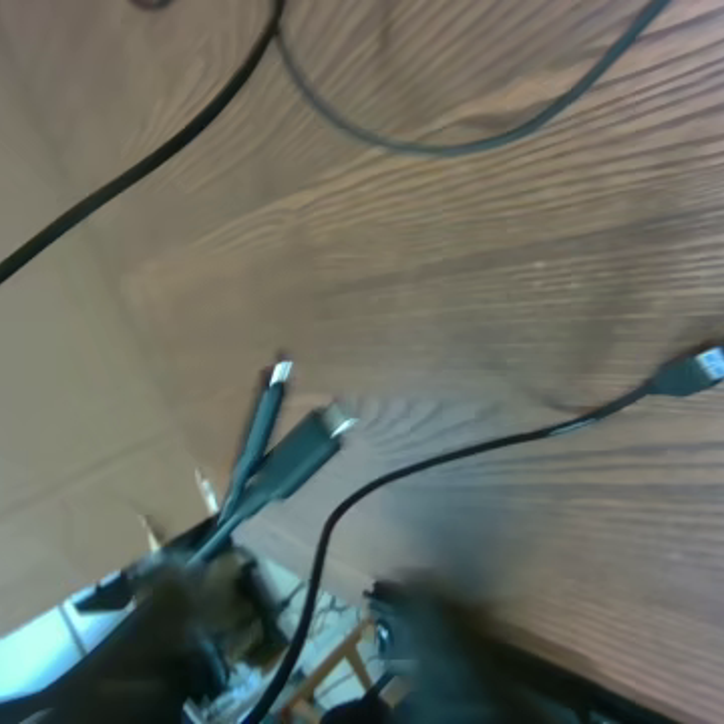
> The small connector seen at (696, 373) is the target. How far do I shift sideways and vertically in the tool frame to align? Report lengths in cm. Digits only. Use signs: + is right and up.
[+16.3, -4.8]
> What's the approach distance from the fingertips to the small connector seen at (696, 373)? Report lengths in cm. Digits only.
17.6
